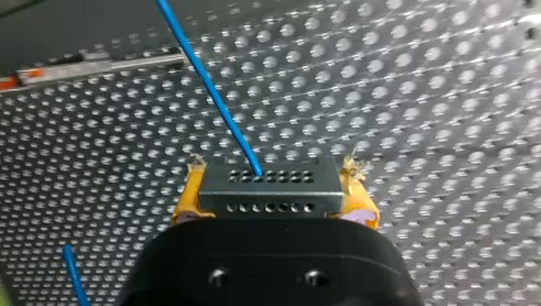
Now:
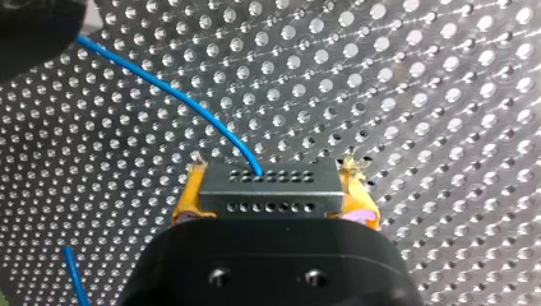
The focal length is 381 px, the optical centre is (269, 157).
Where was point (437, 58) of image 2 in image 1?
[390, 206]
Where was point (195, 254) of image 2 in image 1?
on the gripper
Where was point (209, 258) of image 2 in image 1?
on the gripper
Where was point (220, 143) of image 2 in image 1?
hidden
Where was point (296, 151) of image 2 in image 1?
hidden
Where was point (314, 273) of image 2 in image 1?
on the gripper
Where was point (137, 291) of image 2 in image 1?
on the gripper
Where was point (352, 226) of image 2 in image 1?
on the gripper
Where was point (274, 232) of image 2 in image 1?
on the gripper
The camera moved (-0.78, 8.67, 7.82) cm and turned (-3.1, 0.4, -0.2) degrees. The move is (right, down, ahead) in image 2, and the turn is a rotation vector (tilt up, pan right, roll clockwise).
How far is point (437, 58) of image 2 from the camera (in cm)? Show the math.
In image 1: (390, 206)
Lens distortion: small
With the camera's turn undone = (390, 206) rotated by (3.1, -0.4, 0.2) degrees = (386, 185)
Parallax in y = 185 - 58 = 127 px
Pixels from centre = 185 - 157 = 28 px
Depth = (focal length × move down - pixels from centre × move ahead) / parallax = (381 × 8.67 - 28 × 7.82) / 127 = (3303.27 - 218.96) / 127 = 3084.31 / 127 = 24.3 cm
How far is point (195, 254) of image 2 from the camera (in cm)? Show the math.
In image 1: it moves with the camera, so can't triangulate
Depth ≈ 7.8 cm
